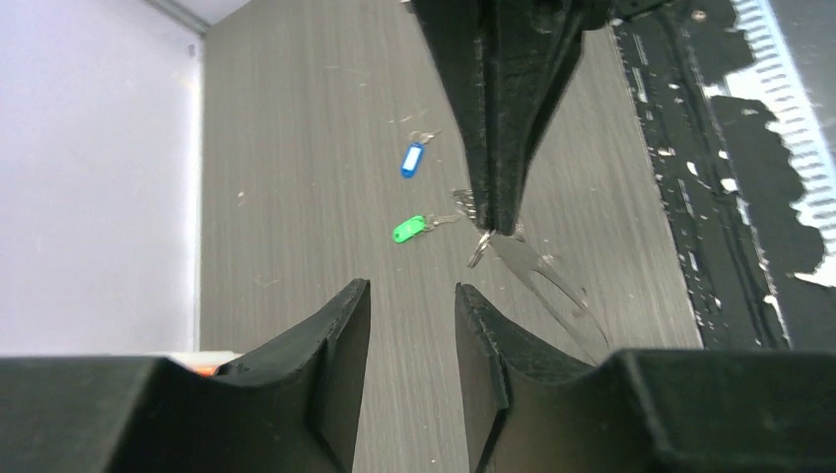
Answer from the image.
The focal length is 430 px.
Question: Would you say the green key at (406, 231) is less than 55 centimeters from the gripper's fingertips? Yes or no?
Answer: Yes.

